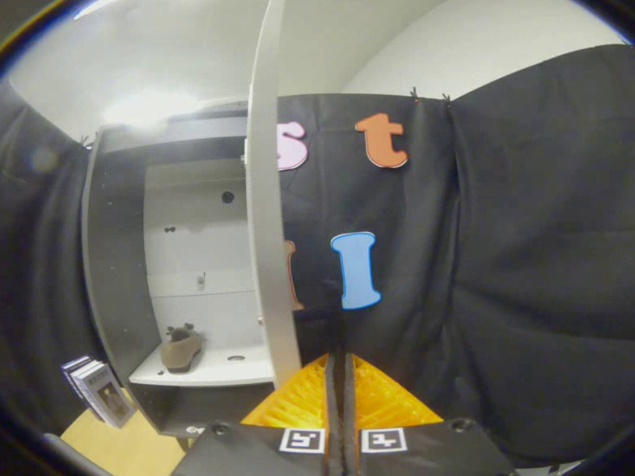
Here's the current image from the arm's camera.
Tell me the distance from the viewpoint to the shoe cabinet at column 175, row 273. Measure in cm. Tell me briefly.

69.1 cm, roughly.

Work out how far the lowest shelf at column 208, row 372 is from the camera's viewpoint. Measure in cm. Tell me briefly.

About 47.5 cm.

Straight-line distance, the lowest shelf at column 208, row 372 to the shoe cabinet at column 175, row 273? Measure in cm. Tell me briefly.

I get 34.9 cm.

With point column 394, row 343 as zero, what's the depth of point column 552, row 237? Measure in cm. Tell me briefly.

-39.9 cm.

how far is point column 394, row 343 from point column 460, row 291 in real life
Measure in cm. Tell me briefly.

About 34.9 cm, straight-line.

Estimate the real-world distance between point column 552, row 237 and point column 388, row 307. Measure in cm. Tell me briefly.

Straight line: 63.6 cm.

